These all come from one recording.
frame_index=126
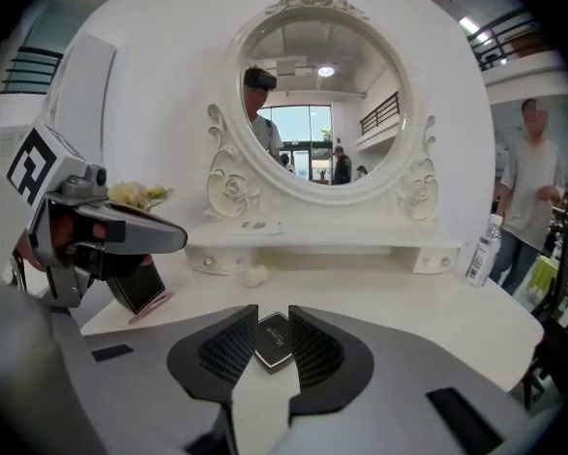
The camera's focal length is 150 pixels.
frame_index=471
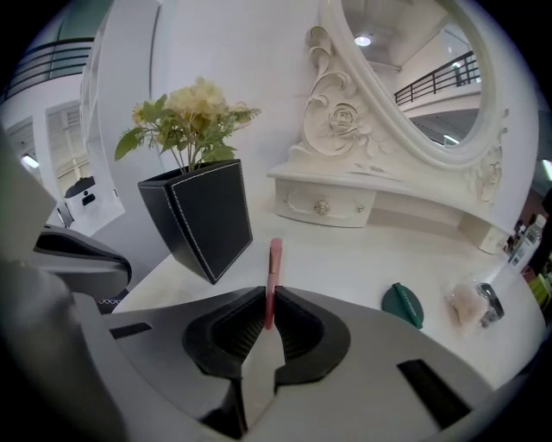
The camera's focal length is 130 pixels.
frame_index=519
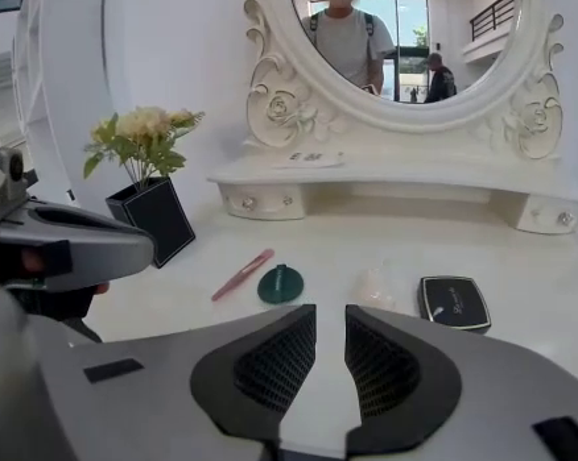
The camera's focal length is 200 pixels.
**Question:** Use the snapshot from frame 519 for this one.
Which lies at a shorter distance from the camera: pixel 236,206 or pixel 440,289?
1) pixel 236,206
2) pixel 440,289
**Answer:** 2

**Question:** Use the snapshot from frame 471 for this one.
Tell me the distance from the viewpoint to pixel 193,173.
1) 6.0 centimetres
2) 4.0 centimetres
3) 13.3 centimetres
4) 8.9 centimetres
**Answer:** 4

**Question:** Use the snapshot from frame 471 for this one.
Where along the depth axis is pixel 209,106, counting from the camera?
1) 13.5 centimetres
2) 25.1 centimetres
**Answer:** 1

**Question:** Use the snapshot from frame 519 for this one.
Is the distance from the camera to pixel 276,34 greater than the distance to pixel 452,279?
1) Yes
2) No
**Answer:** 1

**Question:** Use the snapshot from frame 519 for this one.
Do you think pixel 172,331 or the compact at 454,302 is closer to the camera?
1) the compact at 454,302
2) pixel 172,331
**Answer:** 1

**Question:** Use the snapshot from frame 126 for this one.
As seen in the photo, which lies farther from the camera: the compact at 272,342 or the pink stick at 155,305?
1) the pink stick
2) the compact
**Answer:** 1

